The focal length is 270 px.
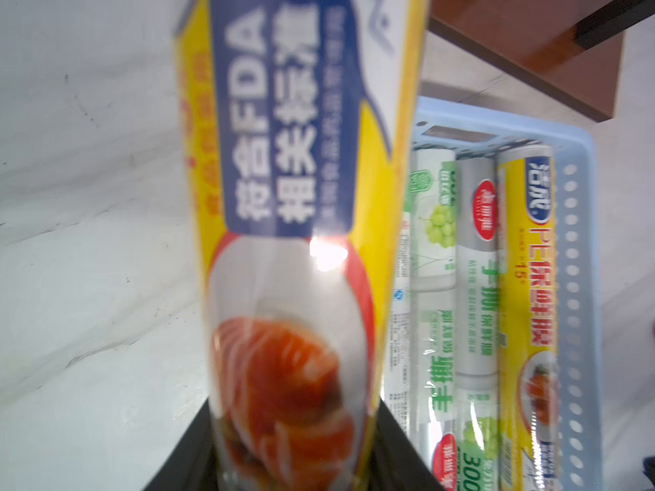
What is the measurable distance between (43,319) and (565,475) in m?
0.470

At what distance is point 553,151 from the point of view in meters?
0.283

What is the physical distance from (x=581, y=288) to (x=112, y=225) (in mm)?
415

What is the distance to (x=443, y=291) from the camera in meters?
0.261

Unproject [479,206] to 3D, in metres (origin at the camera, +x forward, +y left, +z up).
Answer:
(0.278, -0.141, 0.034)

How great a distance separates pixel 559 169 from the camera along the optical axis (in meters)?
0.298

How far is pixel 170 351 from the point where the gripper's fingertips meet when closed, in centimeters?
17.5

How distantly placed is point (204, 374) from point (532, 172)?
325 millimetres

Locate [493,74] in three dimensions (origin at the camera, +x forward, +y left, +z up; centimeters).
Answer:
(35.0, -19.5, 19.1)

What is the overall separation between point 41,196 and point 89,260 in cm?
5.6

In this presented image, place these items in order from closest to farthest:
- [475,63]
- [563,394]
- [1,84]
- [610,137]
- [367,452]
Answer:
1. [367,452]
2. [1,84]
3. [563,394]
4. [475,63]
5. [610,137]

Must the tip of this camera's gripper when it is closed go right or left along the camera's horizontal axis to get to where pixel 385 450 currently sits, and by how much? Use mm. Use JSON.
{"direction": "right", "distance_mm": 24}

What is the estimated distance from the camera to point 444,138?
0.827ft

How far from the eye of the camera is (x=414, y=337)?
0.248m

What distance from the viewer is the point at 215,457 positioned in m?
0.066

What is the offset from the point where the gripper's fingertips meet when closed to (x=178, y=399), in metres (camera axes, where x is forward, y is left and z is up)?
(0.124, 0.114, -0.071)

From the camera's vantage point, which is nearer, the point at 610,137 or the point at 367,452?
the point at 367,452

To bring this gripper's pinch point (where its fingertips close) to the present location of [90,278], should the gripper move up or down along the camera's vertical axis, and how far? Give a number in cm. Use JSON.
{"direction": "up", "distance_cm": 2.5}

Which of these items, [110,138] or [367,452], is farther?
[110,138]

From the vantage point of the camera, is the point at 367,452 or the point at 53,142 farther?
the point at 53,142

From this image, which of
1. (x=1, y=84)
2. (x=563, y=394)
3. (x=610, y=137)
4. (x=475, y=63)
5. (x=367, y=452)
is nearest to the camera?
(x=367, y=452)

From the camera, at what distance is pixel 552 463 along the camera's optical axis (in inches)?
10.03

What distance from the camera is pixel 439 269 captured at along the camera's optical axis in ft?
0.853

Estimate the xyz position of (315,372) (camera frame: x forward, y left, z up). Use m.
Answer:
(0.056, 0.003, -0.024)

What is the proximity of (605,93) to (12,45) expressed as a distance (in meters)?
0.633

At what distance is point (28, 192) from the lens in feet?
0.601

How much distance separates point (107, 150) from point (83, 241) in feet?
0.229
